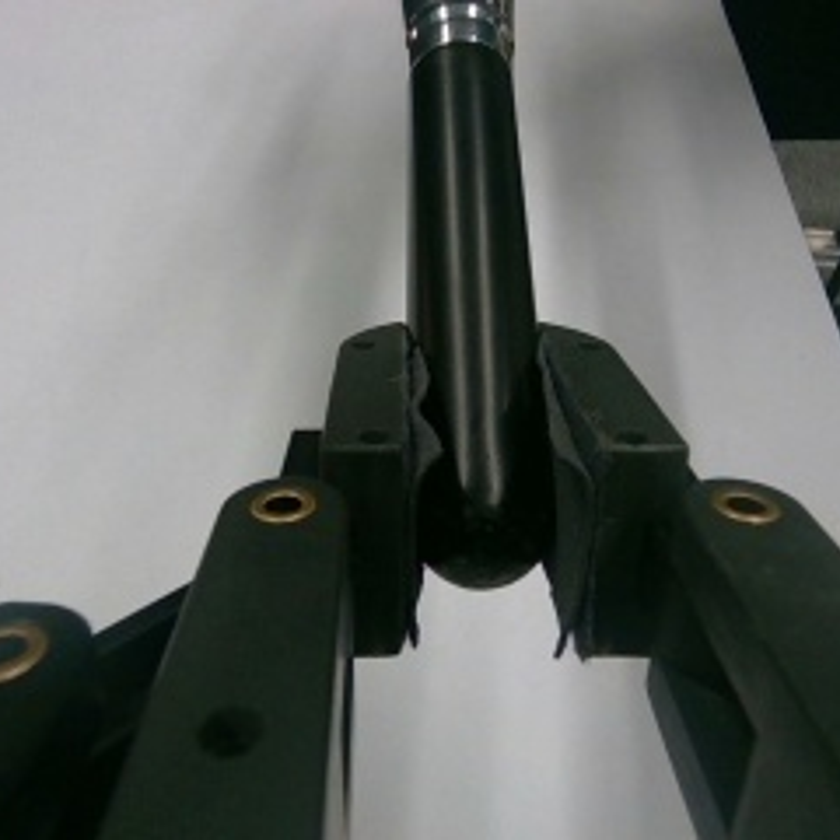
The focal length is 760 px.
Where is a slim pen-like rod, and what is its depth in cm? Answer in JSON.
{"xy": [484, 498], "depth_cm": 9.5}
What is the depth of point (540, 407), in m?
0.104
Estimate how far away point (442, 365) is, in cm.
10.5
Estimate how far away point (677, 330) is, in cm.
23.3
